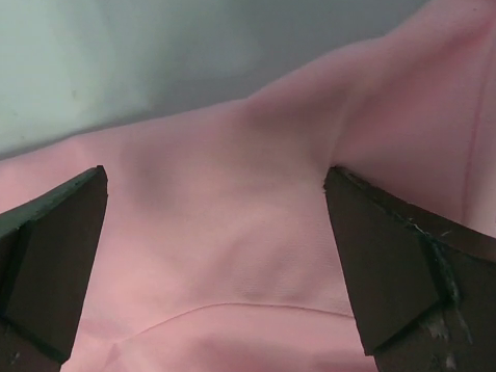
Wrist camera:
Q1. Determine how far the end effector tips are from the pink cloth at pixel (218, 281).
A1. roughly 0.061 m

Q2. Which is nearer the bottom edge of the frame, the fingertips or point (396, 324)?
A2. point (396, 324)

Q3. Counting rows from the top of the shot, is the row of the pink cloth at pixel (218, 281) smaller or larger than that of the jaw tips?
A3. larger

